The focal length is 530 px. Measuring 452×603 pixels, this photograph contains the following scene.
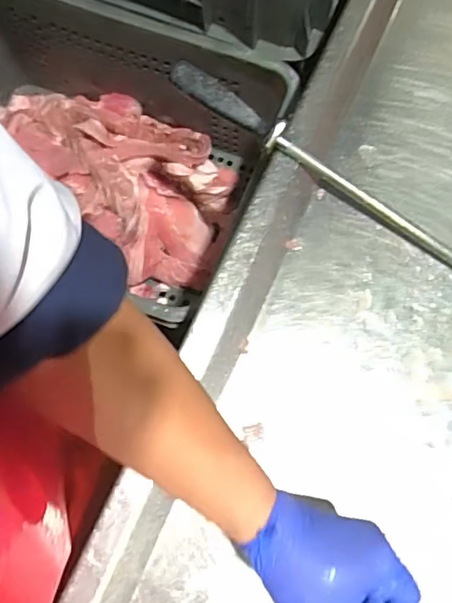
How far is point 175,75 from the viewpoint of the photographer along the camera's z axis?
1.617 ft

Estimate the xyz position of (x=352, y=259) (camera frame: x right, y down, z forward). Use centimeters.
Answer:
(12.5, -4.2, 51.4)

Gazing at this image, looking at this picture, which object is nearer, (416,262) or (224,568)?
(224,568)

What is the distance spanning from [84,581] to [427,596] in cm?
28.0

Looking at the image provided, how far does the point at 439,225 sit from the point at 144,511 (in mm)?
387

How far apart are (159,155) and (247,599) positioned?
0.604 m

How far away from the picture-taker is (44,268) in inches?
10.77

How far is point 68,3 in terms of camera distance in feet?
2.252

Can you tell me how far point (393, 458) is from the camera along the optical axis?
0.470 meters

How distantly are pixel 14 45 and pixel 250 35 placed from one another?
1.230 feet

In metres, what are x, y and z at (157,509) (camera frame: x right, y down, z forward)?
(-0.057, 0.172, 0.449)

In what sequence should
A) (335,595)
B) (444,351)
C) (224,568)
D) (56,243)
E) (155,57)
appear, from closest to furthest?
(56,243), (335,595), (224,568), (444,351), (155,57)

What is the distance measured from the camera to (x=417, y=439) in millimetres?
476

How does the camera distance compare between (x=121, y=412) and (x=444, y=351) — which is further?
(x=444, y=351)

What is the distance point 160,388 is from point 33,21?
25.16 inches

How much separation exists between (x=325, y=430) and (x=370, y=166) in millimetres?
271

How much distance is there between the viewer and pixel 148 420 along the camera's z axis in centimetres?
32.9

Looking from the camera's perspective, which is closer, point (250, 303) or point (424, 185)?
point (250, 303)

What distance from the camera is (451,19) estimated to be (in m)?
0.581

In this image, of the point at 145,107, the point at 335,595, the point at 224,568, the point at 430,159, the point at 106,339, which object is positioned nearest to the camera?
the point at 106,339

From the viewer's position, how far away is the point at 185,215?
0.806 meters

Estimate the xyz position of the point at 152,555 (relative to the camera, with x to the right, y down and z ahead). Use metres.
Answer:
(-0.060, 0.209, 0.447)

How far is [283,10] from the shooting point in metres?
0.604
